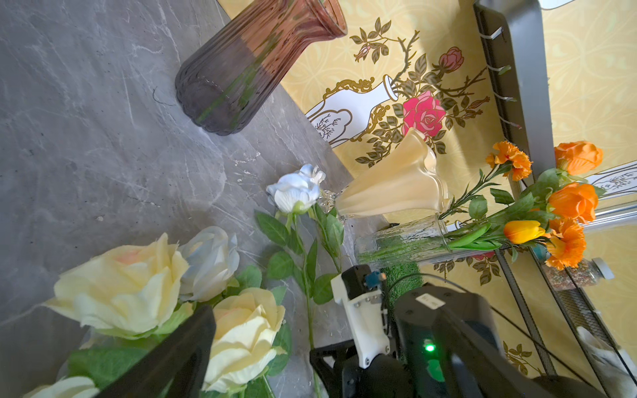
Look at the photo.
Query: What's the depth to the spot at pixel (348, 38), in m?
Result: 0.471 meters
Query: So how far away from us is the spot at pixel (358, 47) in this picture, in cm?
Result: 47.9 centimeters
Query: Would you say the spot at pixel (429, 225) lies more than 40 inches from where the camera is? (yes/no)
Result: no
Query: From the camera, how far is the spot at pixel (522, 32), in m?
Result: 0.299 meters
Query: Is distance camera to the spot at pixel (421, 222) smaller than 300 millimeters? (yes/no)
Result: no
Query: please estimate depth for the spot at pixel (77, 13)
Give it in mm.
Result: 234 millimeters
